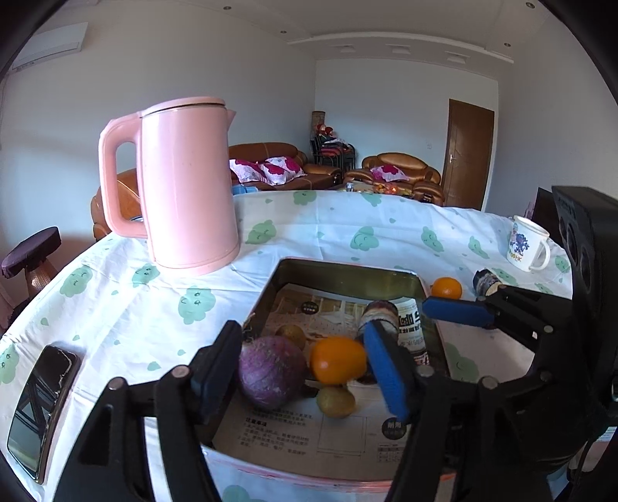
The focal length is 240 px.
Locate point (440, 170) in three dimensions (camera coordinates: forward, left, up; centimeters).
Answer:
(339.9, -241.6, 165.1)

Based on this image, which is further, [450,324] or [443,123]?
[443,123]

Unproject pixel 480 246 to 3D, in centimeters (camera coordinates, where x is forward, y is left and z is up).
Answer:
(40.5, -38.6, 3.7)

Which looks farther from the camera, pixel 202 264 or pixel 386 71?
pixel 386 71

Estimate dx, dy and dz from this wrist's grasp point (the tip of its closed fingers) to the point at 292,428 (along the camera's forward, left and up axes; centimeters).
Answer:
(0.2, 0.7, -7.7)

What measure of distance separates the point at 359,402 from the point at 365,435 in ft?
0.092

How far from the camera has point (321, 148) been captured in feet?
12.409

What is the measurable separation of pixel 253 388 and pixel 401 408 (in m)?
0.088

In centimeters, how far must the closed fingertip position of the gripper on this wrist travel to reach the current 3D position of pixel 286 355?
2.3

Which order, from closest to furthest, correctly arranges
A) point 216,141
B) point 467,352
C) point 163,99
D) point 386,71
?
point 467,352, point 216,141, point 163,99, point 386,71

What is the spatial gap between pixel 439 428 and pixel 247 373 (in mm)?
109

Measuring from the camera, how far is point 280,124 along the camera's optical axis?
334.1 cm

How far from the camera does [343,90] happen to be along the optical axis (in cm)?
353.8

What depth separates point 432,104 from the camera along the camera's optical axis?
293.4cm

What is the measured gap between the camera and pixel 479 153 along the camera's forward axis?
291.8 centimetres

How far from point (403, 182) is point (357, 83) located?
7.262 feet

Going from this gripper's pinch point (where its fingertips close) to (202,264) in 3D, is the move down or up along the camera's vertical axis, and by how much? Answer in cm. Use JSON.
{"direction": "up", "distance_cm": 3.4}

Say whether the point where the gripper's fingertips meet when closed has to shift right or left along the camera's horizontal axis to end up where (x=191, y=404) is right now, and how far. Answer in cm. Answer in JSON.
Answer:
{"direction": "left", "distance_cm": 3.4}

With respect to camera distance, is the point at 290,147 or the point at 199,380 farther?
the point at 290,147

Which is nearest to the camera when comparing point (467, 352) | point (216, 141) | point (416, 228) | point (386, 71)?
point (467, 352)

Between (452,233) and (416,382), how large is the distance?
17.66 inches

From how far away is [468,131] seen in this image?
2.840 m

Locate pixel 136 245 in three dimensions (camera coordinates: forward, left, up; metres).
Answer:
(0.326, 0.280, 0.031)

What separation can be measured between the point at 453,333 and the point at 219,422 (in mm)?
235

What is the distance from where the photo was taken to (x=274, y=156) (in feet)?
9.817

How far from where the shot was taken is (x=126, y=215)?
0.987 m

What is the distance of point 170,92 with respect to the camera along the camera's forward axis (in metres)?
1.693
